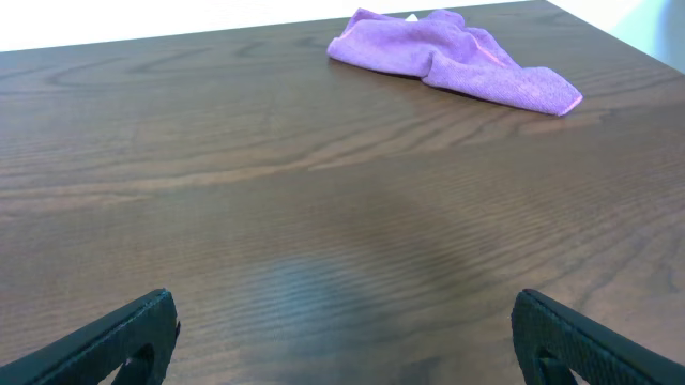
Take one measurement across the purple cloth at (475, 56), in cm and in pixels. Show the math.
Actual size ≈ 27.1 cm
Edges: (348, 25), (564, 79)
Size in the image = √((564 - 348)² + (79 - 25)²) = 223 px
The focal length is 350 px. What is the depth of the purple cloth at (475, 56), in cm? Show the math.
Depth = focal length · actual size / size in the image = 350 · 27.1 / 223 = 42.5 cm
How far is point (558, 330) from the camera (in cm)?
7.4
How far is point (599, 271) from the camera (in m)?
0.248
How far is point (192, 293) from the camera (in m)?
0.238
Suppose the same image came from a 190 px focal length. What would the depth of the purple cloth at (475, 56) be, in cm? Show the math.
Depth = focal length · actual size / size in the image = 190 · 27.1 / 223 = 23.1 cm
